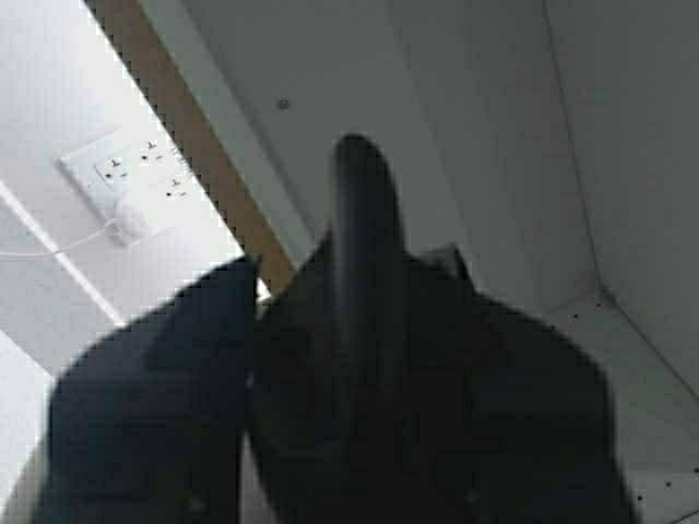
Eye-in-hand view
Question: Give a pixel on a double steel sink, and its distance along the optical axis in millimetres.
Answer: I can't tell, because I don't see any double steel sink.

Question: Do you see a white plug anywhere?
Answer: Yes

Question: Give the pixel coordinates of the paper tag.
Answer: I don't see any paper tag in this image.

